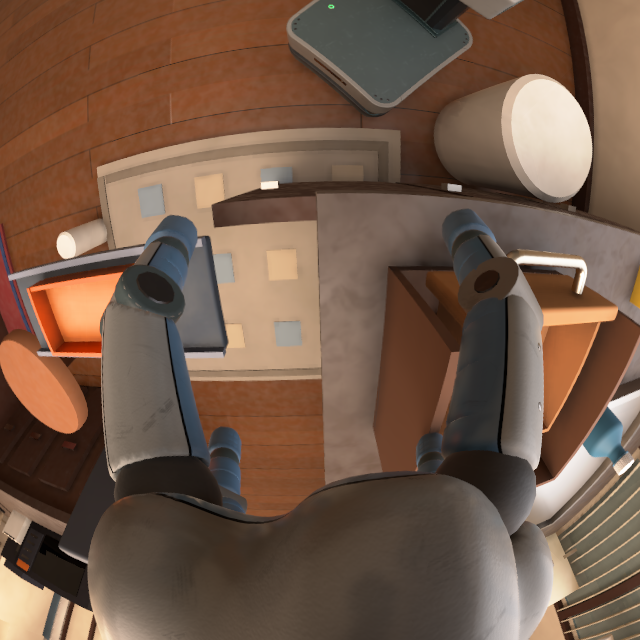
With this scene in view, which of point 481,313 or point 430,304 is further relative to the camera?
point 430,304

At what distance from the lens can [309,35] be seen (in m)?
0.61

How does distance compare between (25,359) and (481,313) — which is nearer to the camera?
(481,313)

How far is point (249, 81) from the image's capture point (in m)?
0.86

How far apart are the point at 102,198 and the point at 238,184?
654 mm

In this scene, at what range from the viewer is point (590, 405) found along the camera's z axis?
0.714 ft

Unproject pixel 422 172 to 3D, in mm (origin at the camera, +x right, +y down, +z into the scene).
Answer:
(415, -598, 1058)

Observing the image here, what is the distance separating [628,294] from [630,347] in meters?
0.27

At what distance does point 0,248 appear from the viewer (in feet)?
3.34

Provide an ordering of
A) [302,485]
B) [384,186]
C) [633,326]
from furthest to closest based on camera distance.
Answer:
[302,485] → [384,186] → [633,326]

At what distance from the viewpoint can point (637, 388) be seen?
38.4 cm

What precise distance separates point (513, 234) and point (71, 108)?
1719 millimetres

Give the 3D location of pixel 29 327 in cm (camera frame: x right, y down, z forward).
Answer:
(-189.7, 4.9, 128.6)

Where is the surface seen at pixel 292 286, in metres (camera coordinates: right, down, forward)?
(-0.117, -0.142, 1.255)

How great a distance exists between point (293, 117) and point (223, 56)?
16.07 inches

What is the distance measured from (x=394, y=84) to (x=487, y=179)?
43.4cm

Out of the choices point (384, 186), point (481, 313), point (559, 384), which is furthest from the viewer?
point (384, 186)

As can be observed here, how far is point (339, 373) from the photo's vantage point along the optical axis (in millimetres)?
340

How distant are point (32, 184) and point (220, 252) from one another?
1.20 m

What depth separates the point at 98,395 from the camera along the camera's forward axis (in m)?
1.42

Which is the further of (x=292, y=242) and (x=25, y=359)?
(x=292, y=242)

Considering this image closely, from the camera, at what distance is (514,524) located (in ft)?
0.12

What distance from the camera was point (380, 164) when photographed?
102.0 centimetres
